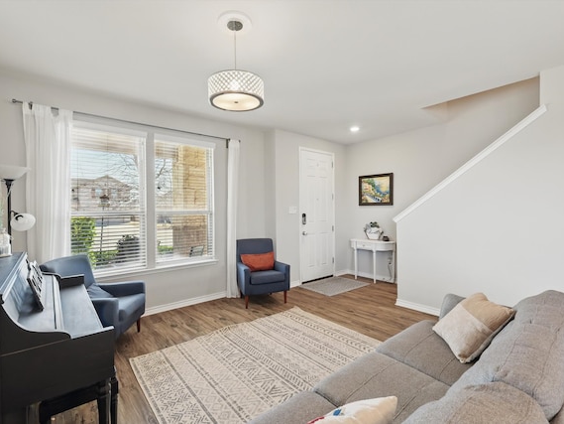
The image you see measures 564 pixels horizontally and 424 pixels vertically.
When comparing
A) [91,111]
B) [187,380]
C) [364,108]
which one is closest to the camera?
[187,380]

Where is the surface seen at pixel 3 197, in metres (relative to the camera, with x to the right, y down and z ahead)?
(-2.65, -0.14, 2.60)

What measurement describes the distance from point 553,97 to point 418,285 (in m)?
2.40

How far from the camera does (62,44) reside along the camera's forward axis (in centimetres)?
217

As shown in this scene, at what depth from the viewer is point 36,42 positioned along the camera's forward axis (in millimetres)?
2137

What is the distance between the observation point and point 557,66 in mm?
2818

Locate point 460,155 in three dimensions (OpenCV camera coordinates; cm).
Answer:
(264, -84, 443)

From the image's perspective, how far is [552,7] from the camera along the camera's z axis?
6.51 ft

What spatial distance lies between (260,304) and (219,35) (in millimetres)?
3193

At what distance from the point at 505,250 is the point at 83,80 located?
470 cm

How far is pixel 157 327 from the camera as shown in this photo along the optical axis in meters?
3.16

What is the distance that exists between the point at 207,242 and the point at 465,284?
131 inches

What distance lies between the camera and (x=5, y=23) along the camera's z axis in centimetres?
192

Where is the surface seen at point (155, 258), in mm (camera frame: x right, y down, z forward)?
(-1633, 597, 3607)

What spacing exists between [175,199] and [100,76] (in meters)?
1.63

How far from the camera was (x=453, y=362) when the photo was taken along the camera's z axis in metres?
1.63

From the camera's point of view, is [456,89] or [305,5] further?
[456,89]

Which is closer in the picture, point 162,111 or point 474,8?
point 474,8

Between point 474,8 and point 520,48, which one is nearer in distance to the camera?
point 474,8

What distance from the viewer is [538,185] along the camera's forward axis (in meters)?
2.98

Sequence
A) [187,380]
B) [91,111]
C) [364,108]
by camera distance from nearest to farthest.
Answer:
[187,380]
[91,111]
[364,108]

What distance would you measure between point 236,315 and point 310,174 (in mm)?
2768

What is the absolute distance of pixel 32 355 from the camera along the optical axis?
1.13 metres
